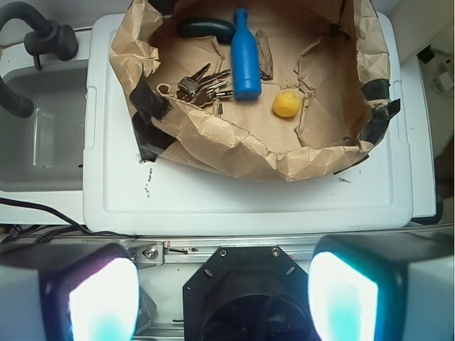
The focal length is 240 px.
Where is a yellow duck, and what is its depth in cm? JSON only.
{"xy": [286, 103], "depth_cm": 27.7}
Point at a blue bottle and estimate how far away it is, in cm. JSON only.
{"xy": [246, 55], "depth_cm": 27.2}
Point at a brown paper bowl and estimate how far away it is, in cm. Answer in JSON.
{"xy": [214, 138], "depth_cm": 18.2}
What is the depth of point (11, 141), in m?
0.31
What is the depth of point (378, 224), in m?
0.27
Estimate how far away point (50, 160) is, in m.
0.30
